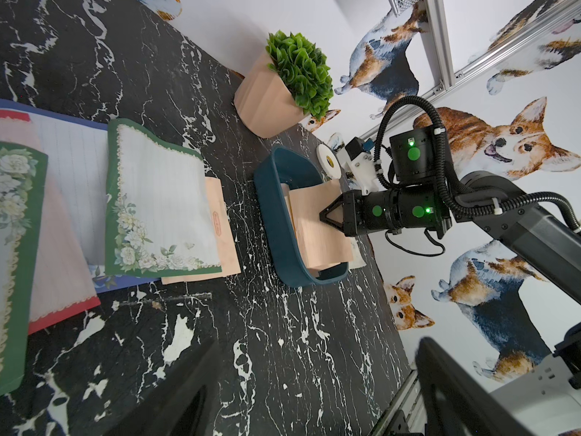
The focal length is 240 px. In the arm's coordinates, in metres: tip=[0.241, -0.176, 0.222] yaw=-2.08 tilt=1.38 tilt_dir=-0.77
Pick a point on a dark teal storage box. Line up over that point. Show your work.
Dark teal storage box: at (289, 168)
Where the gripper would land: (96, 408)
Gap right in the image ≈ 0.121 m
Gap up in the image ≈ 0.386 m
Image right, in the arm's axes = (cos(yaw), sin(yaw)) = (cos(-2.08), sin(-2.08)) = (-0.487, -0.873)
Image up, in the arm's axes = (-sin(yaw), cos(yaw)) = (0.873, -0.487)
Move = gap right × image right + gap up × image up = 0.121 × (-0.487, -0.873) + 0.386 × (0.873, -0.487) = (0.278, -0.294) m
Target = tip + move = (0.241, -0.176) + (0.278, -0.294) = (0.519, -0.470) m
Distance to move = √(0.278² + (-0.294)²) = 0.405 m
Lined up already (within 0.02 m)? 0.405 ≥ 0.02, so no
